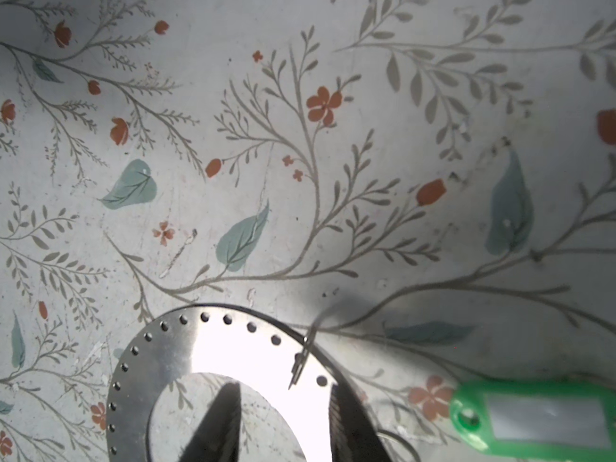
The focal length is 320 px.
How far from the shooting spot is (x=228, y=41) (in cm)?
12.3

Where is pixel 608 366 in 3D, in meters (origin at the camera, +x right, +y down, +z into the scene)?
(0.091, 0.038, 0.104)

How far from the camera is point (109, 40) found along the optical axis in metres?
0.137

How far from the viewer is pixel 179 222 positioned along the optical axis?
138 millimetres

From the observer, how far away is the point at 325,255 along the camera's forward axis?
123 mm

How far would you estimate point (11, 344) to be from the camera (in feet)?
0.575

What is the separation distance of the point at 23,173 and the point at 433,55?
20.3 centimetres

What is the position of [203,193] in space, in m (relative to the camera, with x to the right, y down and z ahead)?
(-0.045, -0.015, 0.133)

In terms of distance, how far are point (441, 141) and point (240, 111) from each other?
0.248ft

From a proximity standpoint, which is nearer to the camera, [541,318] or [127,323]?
[541,318]

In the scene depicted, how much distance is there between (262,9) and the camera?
11.9 cm

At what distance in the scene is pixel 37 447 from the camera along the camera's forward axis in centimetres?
17.8

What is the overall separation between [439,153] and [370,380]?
8.1 cm

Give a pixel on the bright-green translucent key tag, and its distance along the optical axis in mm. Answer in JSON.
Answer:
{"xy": [545, 427], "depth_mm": 106}

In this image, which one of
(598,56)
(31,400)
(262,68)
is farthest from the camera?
(31,400)

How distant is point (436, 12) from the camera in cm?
10.5

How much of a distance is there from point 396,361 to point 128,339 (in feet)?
0.409
